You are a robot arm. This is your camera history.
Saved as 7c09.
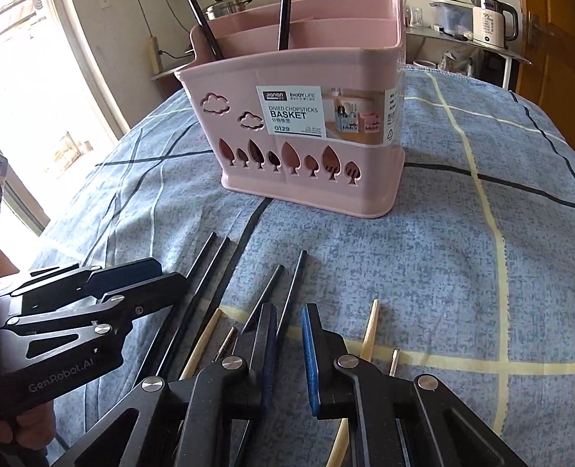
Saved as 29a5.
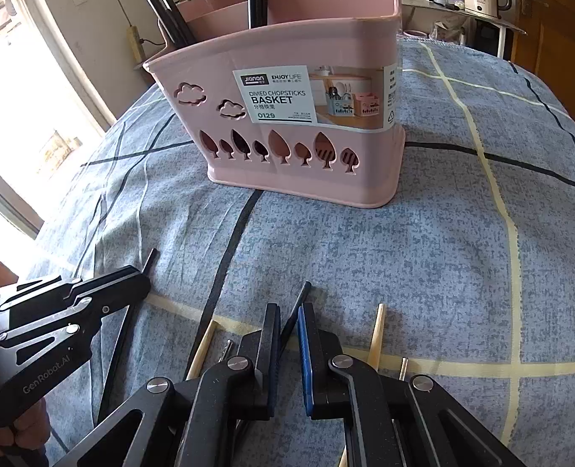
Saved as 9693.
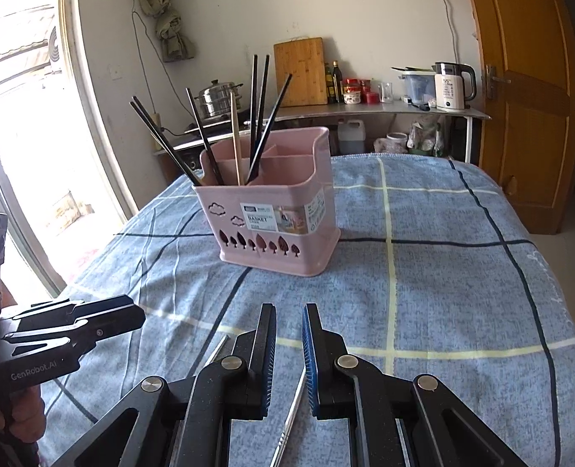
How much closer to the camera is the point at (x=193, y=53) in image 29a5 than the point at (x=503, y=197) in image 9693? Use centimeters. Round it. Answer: 25 cm.
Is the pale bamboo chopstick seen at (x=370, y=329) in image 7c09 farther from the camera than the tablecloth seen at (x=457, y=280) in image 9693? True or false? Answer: False.
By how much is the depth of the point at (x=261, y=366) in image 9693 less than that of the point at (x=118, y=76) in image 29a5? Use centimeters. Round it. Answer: 86 cm.
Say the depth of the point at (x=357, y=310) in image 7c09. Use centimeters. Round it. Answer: 13 cm.
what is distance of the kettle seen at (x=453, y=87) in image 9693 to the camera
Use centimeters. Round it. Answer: 83 cm.
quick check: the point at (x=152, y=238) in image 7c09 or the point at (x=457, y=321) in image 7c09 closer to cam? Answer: The point at (x=457, y=321) in image 7c09.
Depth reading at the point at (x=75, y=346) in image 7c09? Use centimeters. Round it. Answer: 7 cm.
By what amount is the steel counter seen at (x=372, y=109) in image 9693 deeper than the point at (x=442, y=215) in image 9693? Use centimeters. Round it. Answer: 77 cm.
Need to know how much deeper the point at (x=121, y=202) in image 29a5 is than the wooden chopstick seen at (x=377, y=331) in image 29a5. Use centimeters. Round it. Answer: 11 cm.
